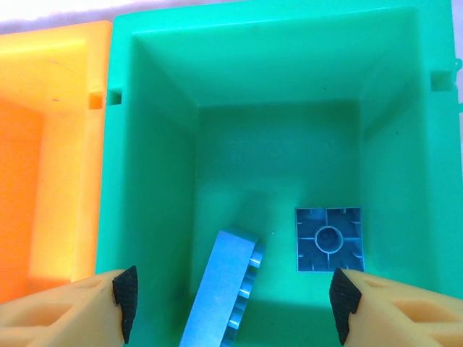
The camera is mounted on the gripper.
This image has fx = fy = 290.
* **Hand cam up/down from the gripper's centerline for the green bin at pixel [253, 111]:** Up.
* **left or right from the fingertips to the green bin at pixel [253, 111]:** Right.
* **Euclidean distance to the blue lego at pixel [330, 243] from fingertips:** 67 mm.
